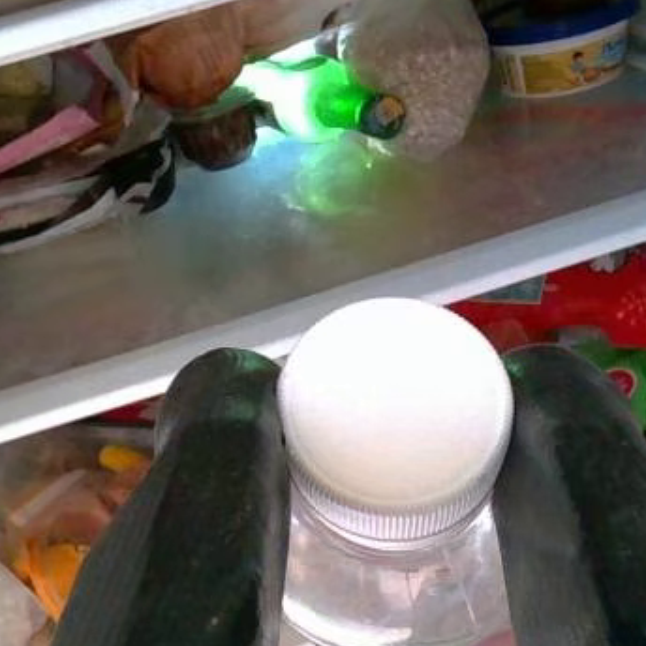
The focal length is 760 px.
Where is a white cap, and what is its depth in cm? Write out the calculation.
Pixel: (395, 391)
Endpoints: (376, 299), (421, 539)
Size in the image = sqrt((421 - 376)**2 + (539 - 299)**2) = 244 px
True size ~ 3.0 cm
Depth = focal length * true size / size in the image = 760 * 3.0 / 244 = 9.3 cm
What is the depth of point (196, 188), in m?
0.579
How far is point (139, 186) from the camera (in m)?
0.528
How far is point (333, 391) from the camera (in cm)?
9.1
